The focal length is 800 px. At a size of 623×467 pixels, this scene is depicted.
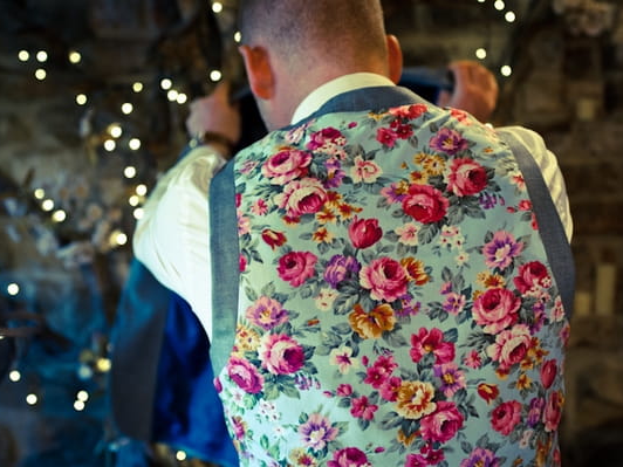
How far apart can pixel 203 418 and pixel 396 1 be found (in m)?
1.14

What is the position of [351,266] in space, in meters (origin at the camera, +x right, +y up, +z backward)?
(0.05, -0.04, -1.04)

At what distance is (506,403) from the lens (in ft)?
3.47

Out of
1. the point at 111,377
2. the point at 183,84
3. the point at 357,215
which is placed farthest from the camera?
the point at 183,84

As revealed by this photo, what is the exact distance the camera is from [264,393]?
1047mm

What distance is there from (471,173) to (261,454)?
475 mm

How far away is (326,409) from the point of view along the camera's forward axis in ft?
3.37

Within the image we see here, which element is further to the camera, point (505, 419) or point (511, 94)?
point (511, 94)

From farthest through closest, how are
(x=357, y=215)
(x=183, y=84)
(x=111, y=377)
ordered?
(x=183, y=84), (x=111, y=377), (x=357, y=215)

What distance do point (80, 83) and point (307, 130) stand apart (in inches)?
44.2

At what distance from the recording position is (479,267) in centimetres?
105

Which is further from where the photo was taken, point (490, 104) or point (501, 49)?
point (501, 49)

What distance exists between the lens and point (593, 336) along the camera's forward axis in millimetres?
2174

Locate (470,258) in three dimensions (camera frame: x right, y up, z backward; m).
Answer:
(0.21, -0.03, -1.05)

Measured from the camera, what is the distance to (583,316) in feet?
7.11

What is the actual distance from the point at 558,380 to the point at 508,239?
228 millimetres

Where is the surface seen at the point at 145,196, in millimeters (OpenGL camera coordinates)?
(-413, 93, -1990)

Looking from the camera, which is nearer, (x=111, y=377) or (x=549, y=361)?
(x=549, y=361)

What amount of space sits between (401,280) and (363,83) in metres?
0.30

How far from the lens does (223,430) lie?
4.70 ft

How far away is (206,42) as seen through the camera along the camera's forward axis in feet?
6.48

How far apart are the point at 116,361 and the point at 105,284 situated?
629mm

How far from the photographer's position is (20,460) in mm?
1996
